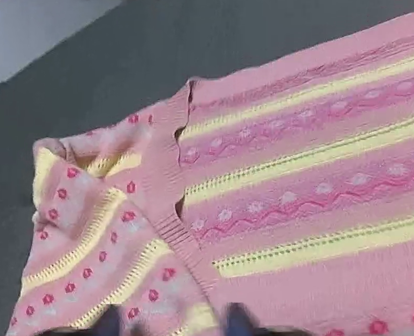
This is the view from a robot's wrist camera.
Tell me the distance from the viewpoint to the grey table cover located at (x=116, y=31). Reply in plain English. Its depth is about 43.2 cm.
How far away does the spot at (x=395, y=35) sit from the point where this was shot? Reply in plain English. It's roughly 20.1 cm from the lens.
Is the sleeve located at (x=95, y=225) more than 40 cm from where the picture was taken? Reply YES or NO. NO.
Along the viewing direction, how far away is the sweater located at (x=352, y=182)? Reply in plain English. 16.7 cm or so.
In this picture, how far from the camera is the spot at (x=239, y=24)? Reply in plain English. Looks like 29.6 cm.
